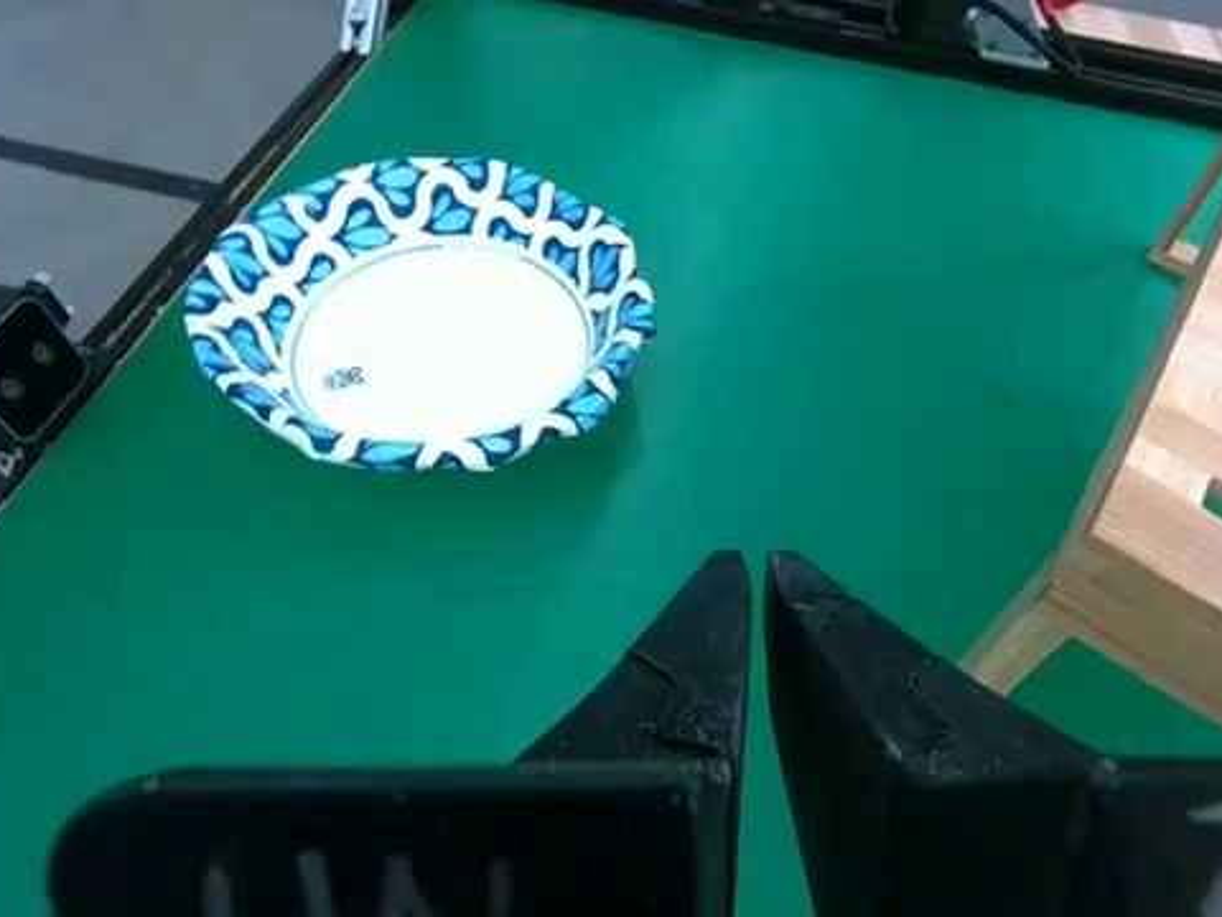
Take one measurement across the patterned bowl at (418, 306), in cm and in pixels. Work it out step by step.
True size ≈ 17.5 cm
Edge pixels: (187, 314), (650, 314)
Size in the image = 650 - 187 = 463 px
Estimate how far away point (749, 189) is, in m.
0.486
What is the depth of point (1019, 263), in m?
0.470
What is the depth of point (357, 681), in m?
0.281
